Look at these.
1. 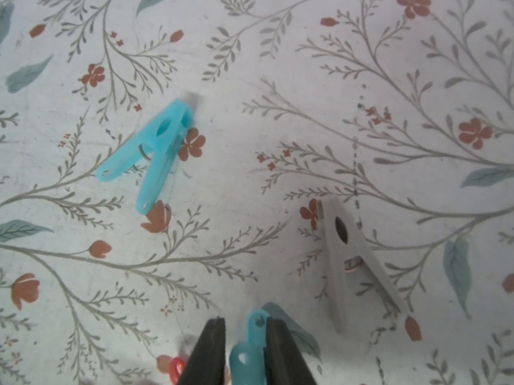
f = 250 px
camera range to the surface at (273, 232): 12.6 cm.
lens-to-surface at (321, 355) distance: 11.6 cm.
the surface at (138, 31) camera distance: 14.6 cm.
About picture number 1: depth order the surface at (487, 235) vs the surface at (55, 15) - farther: The surface at (55, 15).
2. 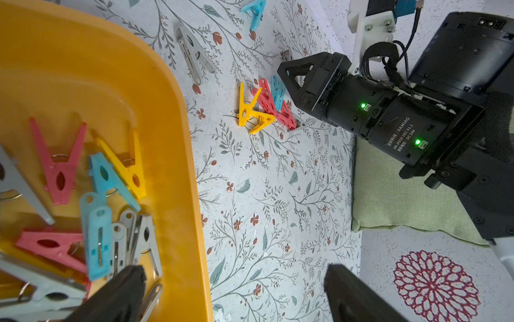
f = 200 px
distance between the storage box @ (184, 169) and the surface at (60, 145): 8.9 cm.
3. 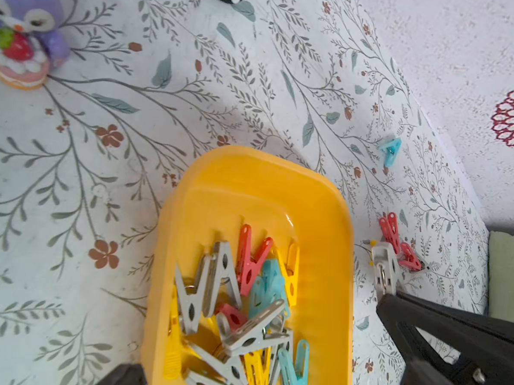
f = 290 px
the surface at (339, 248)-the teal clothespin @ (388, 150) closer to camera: The surface at (339, 248).
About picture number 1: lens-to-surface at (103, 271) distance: 12.2 cm.
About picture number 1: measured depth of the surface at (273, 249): 12.4 cm.
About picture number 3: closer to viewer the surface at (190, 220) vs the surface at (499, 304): The surface at (190, 220).
